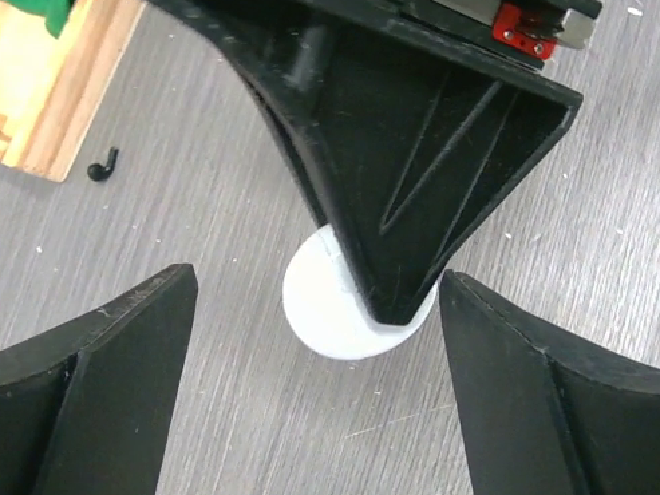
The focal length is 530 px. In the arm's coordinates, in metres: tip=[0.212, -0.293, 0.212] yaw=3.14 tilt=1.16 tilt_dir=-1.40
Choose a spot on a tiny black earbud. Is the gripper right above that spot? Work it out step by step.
Tiny black earbud: pixel (98, 171)
Where the gripper would land: (318, 278)
Offset right in the picture ≈ -0.258 m
Offset up in the picture ≈ 0.118 m
Picture right, in the arm's axes = (cos(yaw), sin(yaw)) = (cos(3.14), sin(3.14)) = (-1.000, 0.002)
Picture up, in the arm's axes = (-sin(yaw), cos(yaw)) = (-0.002, -1.000)
Move = offset right × picture right + offset up × picture up = -0.258 × (-1.000, 0.002) + 0.118 × (-0.002, -1.000) = (0.258, -0.119) m
New position = tip + move = (0.212, -0.293) + (0.258, -0.119) = (0.470, -0.412) m
Length of the move = √(0.258² + (-0.119)²) = 0.284 m
Lined up (within 0.02 m)? 0.284 ≥ 0.02, so no
